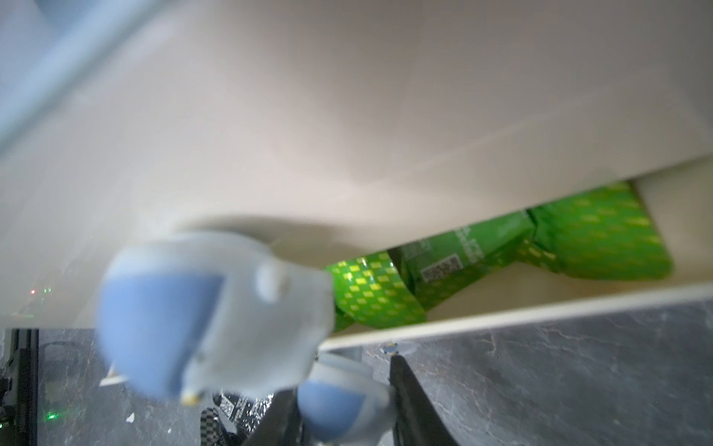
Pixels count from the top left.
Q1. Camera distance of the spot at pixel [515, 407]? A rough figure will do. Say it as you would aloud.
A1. twelve centimetres

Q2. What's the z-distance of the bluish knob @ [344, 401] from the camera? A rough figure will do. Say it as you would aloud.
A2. seven centimetres

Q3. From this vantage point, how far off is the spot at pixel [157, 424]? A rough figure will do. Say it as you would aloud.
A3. twenty-one centimetres

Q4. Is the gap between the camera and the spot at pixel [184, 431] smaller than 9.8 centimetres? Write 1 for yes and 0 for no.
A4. 0

